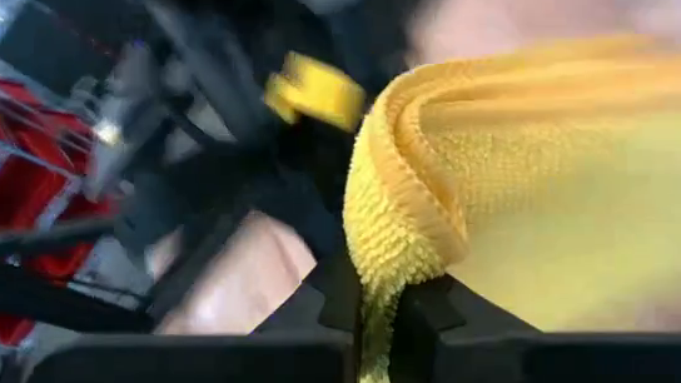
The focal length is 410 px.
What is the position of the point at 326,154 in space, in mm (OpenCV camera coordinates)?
(-7, -18, 201)

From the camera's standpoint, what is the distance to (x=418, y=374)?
0.067m

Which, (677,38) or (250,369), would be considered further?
(677,38)

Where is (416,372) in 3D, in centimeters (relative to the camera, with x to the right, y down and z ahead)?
(1.3, 3.0, 6.9)

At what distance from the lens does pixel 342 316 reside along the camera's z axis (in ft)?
0.205

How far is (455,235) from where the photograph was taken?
7.9cm

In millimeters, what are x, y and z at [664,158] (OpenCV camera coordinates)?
(145, -15, 182)

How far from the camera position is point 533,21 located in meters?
0.301

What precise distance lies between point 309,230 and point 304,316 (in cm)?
13.2

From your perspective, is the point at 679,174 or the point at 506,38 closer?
the point at 679,174

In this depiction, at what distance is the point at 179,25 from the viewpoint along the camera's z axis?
6.42 inches

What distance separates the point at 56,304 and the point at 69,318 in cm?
2.3

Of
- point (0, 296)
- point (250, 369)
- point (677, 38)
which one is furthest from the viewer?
point (0, 296)

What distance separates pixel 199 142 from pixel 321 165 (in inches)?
2.37

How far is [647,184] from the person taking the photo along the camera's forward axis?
0.597ft

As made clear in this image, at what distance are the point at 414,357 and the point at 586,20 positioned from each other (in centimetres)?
29.2

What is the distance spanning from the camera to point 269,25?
165mm

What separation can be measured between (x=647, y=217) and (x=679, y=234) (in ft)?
0.049

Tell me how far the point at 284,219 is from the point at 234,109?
57mm

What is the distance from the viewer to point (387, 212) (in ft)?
0.252

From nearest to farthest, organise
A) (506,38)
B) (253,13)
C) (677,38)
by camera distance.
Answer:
(253,13) → (677,38) → (506,38)

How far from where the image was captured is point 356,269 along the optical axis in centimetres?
8.0

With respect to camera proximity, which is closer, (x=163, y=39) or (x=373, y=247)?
(x=373, y=247)
